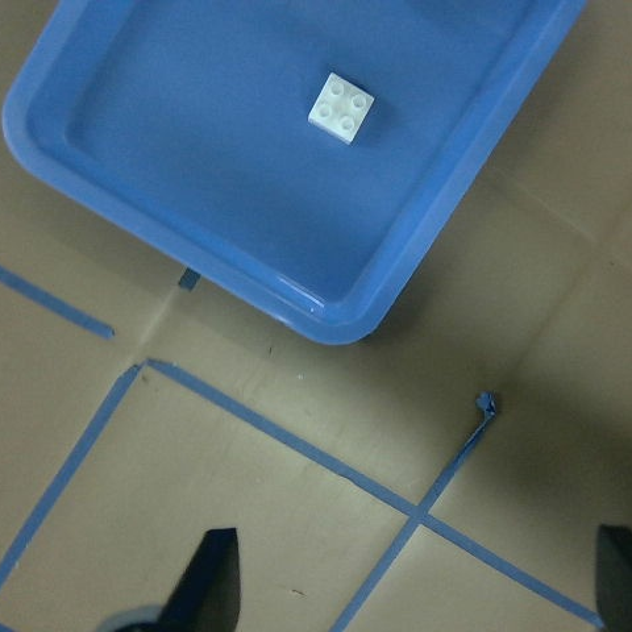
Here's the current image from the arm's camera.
To grasp the block, the jaws have to slide left.
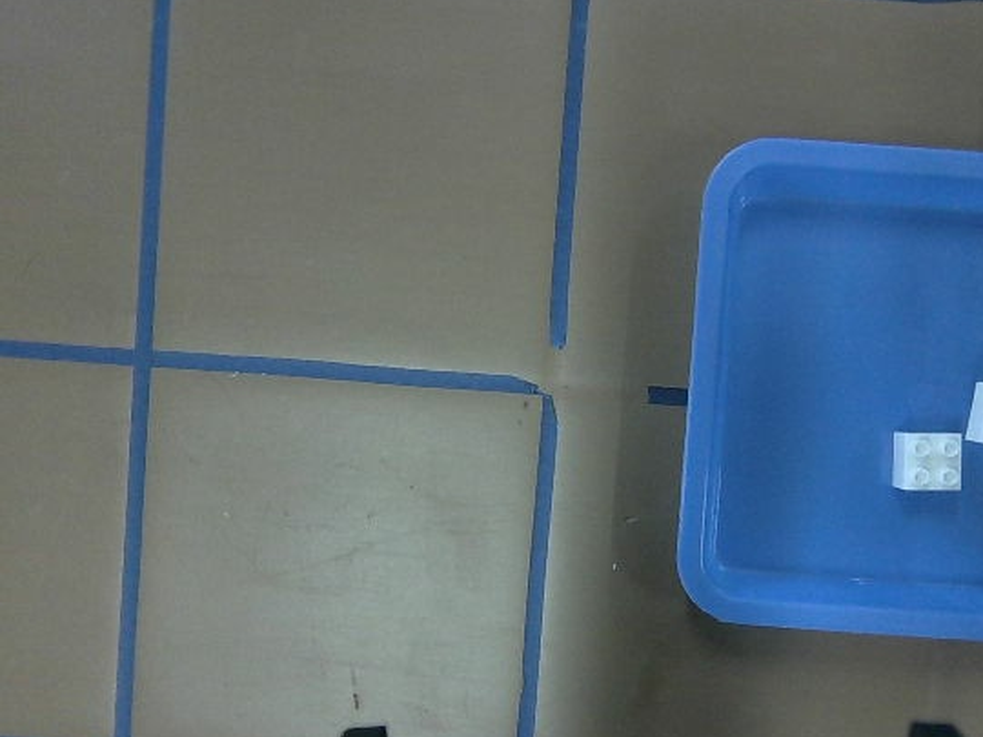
To grasp the block at pixel (929, 459), the jaws have to slide right.
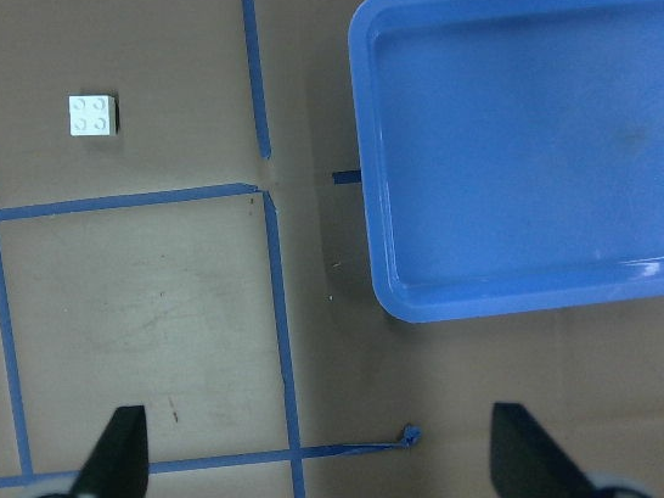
To grasp the tray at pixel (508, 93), the jaws have to slide right.
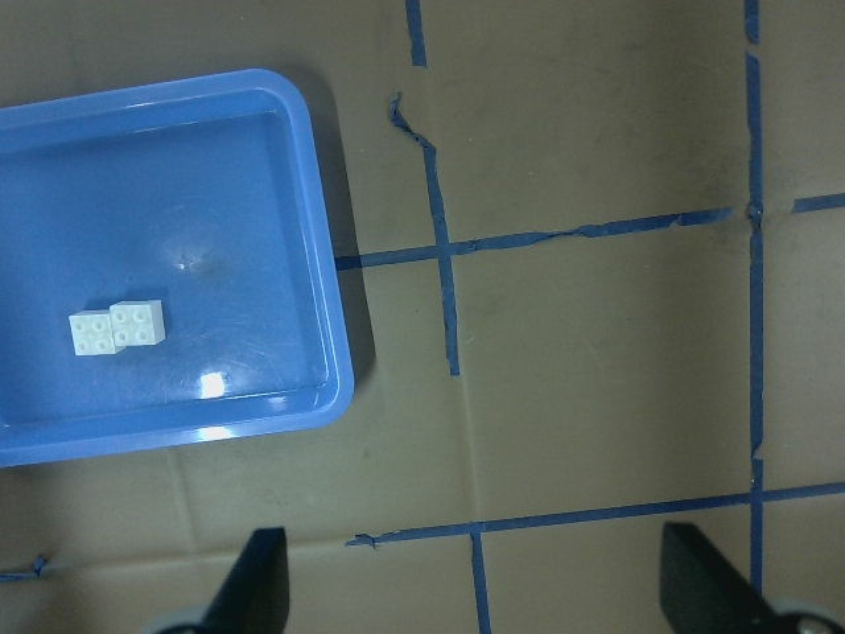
To grasp the block at pixel (136, 320), the jaws have to slide left.
